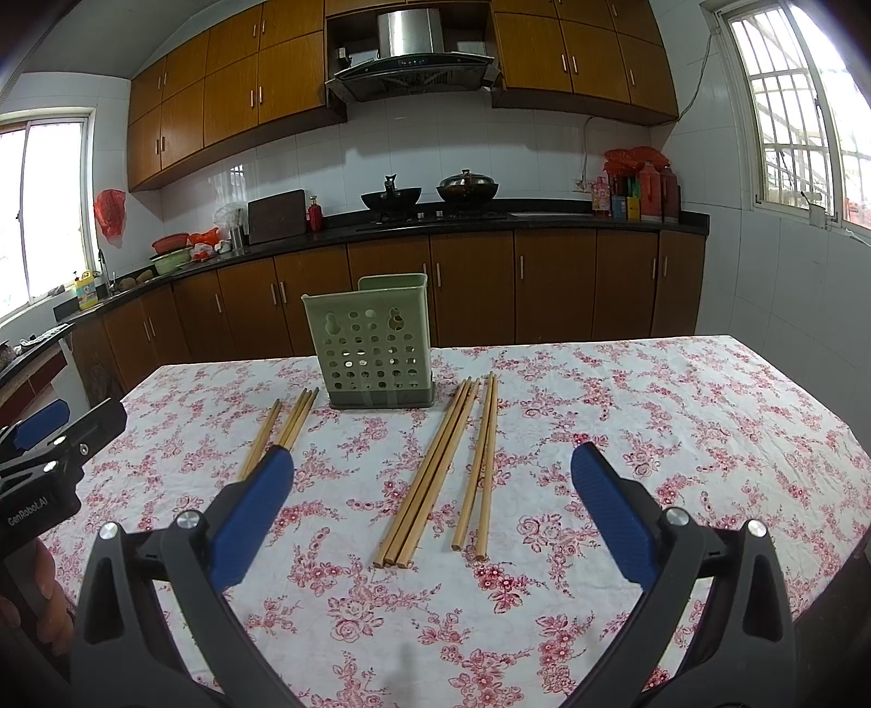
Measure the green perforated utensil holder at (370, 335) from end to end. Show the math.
Real size ≈ 15.5 cm
Edges: (363, 277), (372, 408)
Size in the image = √((372 - 363)² + (408 - 277)²) = 131 px
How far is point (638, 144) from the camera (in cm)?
159.6
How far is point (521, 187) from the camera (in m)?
1.794
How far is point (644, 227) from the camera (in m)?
1.339
